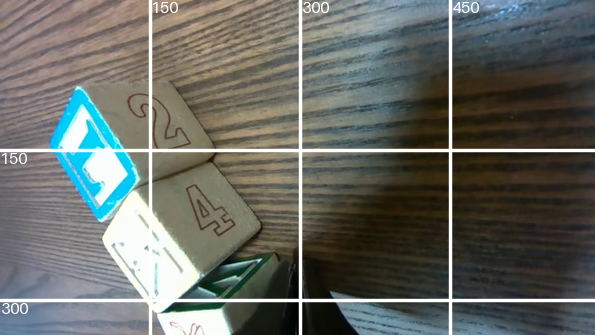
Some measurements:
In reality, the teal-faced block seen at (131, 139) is 0.041m wide.
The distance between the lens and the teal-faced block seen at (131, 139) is 0.080m.
